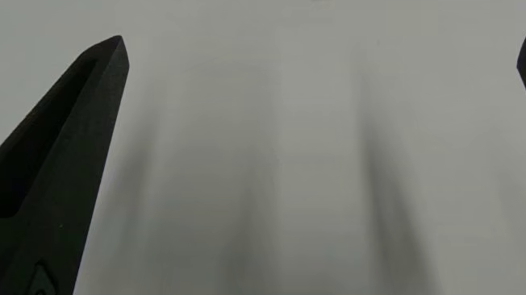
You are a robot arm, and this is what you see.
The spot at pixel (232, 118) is 0 mm above the tabletop.
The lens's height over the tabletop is 183 mm.
